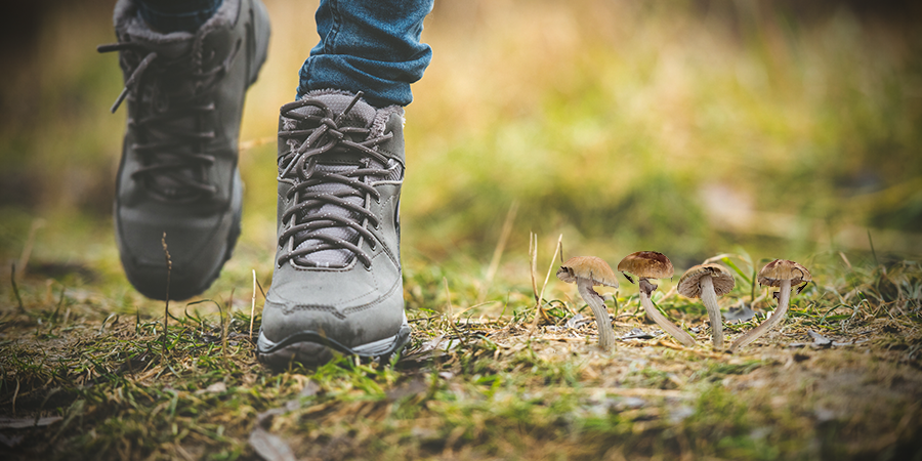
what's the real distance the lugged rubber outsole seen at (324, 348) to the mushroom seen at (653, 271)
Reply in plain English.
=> Roughly 22.1 cm in a straight line.
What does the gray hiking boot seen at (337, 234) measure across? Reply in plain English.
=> I'd say 9.3 cm.
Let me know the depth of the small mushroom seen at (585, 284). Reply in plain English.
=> The camera is 41.1 cm from the small mushroom seen at (585, 284).
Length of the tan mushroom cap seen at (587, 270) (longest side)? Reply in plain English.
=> I'd guess 3.7 cm.
